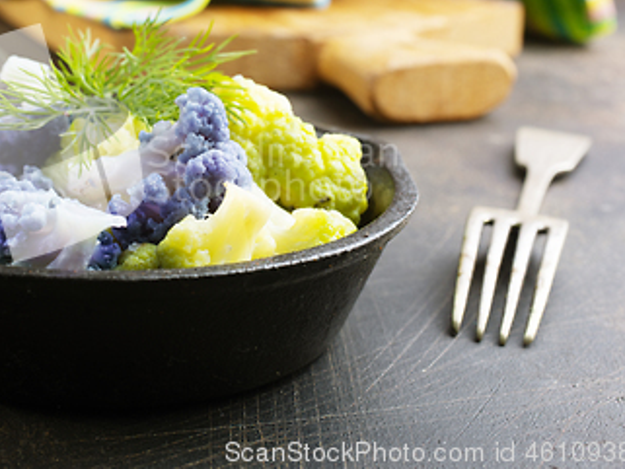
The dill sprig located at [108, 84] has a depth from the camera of 351 mm.
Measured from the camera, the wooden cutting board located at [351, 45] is 543 mm away.
